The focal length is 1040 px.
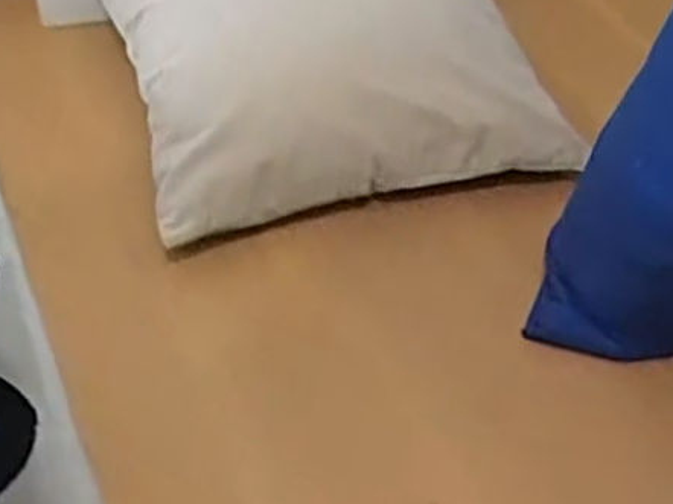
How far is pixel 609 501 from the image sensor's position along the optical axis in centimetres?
86.6

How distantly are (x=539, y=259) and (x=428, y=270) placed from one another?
125 millimetres

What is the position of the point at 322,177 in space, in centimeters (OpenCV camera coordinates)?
(-1.5, -7.5, 103.7)

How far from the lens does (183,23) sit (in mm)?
1046

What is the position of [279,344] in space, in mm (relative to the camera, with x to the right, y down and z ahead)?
(-50, 81, 914)

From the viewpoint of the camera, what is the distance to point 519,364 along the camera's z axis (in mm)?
949

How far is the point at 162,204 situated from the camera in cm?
102.3

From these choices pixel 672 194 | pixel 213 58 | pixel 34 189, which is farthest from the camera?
pixel 34 189

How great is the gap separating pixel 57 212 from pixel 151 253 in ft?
0.695

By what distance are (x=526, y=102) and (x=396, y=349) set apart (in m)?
0.334

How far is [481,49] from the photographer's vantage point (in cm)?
111.4

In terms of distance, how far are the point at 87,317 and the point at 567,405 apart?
1.447 feet

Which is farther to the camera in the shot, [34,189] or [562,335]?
[34,189]

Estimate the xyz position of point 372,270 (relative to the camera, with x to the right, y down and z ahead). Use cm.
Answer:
(3.4, 1.7, 99.6)

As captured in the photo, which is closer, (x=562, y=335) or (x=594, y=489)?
(x=594, y=489)

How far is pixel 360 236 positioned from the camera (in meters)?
1.017

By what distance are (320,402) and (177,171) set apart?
28.1 centimetres

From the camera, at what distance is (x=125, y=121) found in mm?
1189

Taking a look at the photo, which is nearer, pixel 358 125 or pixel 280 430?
pixel 280 430

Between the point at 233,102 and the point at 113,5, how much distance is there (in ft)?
0.950

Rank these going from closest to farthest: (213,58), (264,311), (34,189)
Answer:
(264,311) → (213,58) → (34,189)

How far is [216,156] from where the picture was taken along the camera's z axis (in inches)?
40.37

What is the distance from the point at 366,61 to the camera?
40.95 inches
